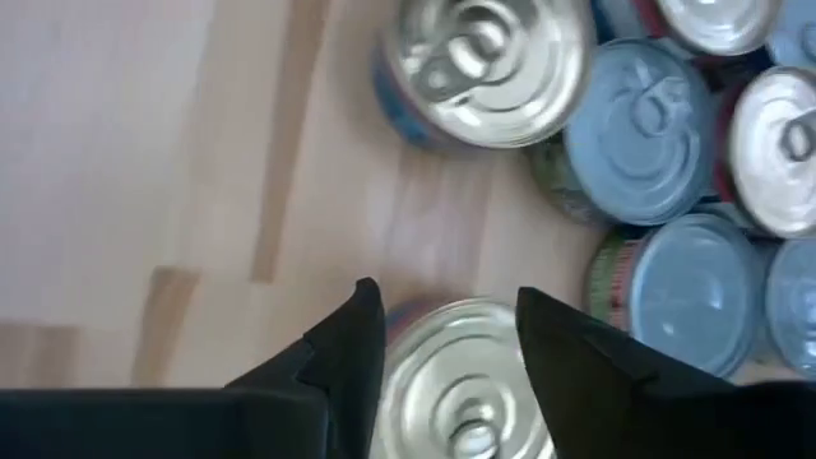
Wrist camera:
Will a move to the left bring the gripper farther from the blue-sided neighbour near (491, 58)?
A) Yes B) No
A)
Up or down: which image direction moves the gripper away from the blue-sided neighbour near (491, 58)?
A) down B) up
A)
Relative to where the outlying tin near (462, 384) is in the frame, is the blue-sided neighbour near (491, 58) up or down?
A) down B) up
B)
